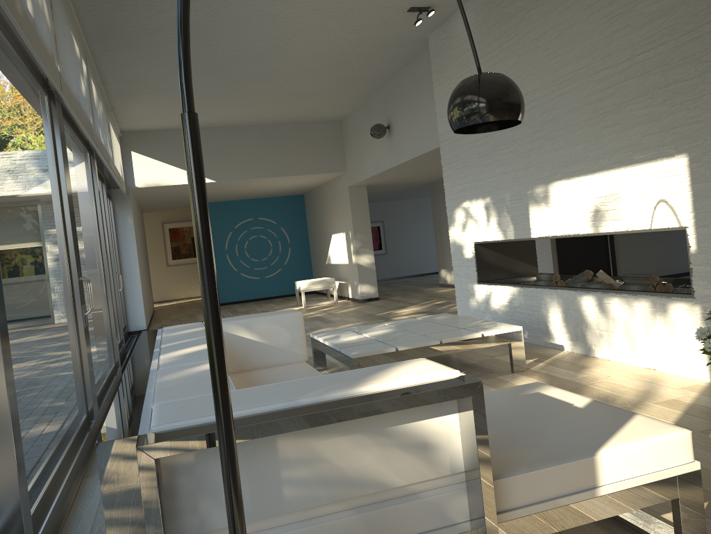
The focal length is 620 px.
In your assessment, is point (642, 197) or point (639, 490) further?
point (642, 197)

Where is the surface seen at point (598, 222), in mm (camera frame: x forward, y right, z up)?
(4197, 1659, 247)

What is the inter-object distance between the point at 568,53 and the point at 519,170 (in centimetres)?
104

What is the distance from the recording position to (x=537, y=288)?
4991 mm

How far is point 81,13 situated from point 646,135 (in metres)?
4.28

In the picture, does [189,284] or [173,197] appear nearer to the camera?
[173,197]

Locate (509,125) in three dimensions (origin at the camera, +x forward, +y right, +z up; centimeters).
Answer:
(237, 59, 51)

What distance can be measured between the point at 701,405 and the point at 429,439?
2.24 meters

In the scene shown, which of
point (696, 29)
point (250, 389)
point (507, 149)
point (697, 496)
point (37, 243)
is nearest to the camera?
point (250, 389)

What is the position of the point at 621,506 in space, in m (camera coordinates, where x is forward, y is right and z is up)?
(1.65, 0.71, -0.66)

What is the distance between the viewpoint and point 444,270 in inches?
455

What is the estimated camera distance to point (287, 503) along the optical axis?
54.9 inches

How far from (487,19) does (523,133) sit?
44.1 inches

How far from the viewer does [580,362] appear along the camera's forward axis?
14.1 ft

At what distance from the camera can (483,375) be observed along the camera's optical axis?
4.21m

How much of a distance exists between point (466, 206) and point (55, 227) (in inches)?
149

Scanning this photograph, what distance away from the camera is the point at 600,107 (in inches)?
160

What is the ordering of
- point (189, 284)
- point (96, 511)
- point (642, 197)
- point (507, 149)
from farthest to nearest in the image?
point (189, 284) → point (507, 149) → point (642, 197) → point (96, 511)

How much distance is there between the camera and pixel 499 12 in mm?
5064

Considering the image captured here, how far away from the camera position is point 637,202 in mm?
3836

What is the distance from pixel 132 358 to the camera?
2427 millimetres

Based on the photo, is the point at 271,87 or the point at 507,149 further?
the point at 271,87

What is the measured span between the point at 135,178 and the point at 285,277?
4775 mm
